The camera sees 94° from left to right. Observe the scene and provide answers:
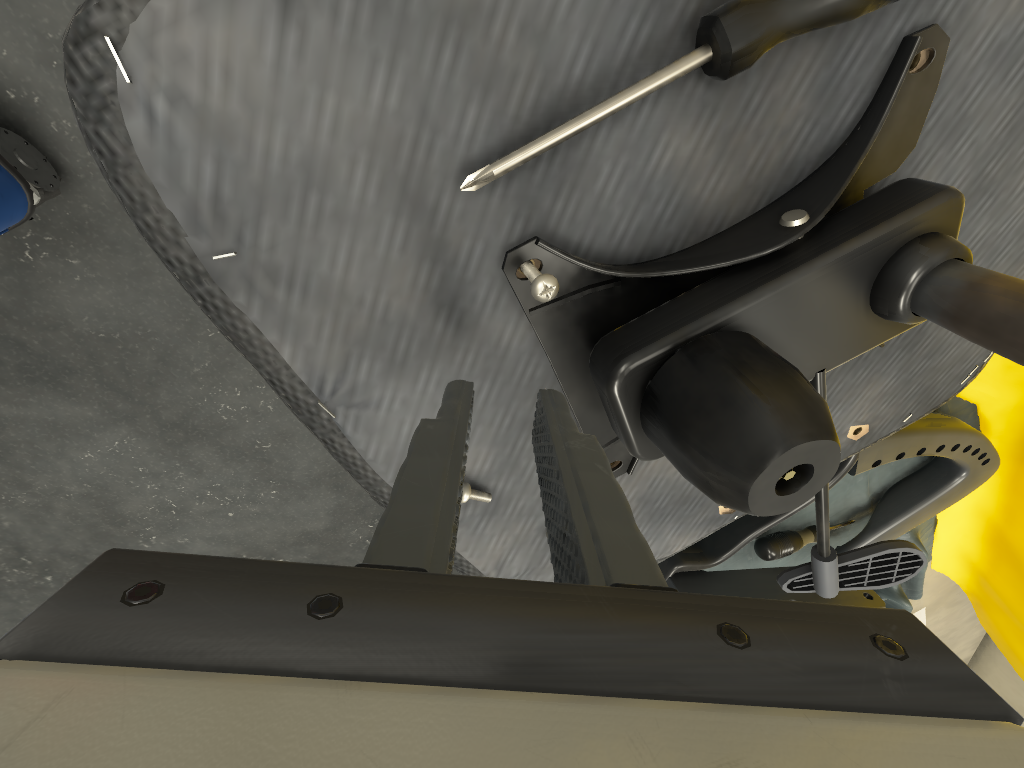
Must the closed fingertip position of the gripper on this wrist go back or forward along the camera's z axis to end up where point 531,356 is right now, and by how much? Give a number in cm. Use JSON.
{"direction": "forward", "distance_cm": 4.2}

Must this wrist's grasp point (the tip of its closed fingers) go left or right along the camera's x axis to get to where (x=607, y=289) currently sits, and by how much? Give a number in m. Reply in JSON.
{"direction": "right", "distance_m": 0.050}

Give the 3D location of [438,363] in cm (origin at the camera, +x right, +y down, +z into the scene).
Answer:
(-3.6, -1.0, 23.7)

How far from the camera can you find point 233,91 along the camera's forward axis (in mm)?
159

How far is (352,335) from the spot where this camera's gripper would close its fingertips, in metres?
0.08

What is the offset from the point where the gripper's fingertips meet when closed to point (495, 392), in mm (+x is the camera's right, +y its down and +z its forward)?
(-5, -7, 49)

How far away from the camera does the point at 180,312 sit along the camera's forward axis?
94.5cm

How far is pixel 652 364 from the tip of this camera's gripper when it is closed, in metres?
0.07

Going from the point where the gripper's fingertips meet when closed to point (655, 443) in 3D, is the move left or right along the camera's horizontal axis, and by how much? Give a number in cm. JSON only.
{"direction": "right", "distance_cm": 7.1}

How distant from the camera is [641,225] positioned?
22.7 centimetres

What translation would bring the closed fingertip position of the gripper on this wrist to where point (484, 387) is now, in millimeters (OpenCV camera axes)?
(-11, -10, 45)

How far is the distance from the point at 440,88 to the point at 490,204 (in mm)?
45

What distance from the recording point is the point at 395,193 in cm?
18.9

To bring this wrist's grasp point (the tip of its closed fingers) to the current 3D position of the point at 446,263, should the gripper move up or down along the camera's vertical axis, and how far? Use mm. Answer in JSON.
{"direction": "up", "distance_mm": 64}

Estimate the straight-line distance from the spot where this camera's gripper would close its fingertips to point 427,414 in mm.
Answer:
60

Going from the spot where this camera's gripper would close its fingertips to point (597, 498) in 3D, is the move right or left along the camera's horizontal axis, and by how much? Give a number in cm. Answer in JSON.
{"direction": "right", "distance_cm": 2.5}

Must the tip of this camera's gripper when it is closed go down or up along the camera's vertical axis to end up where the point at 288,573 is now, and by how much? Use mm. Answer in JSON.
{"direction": "down", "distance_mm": 16}

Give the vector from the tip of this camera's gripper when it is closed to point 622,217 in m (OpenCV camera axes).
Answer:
(0.055, -0.088, 0.014)

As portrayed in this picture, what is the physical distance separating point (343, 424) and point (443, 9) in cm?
17.6
